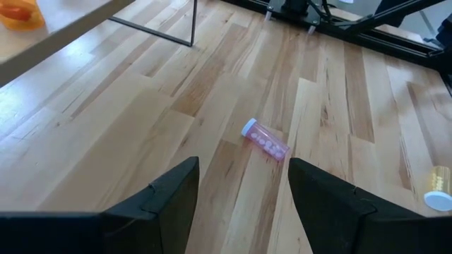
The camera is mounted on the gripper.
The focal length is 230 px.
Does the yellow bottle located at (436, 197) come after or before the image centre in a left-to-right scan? after
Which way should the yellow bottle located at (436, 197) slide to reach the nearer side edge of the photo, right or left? right
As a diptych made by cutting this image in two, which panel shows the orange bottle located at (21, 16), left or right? left
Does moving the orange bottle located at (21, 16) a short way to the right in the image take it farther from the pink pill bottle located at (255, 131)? no
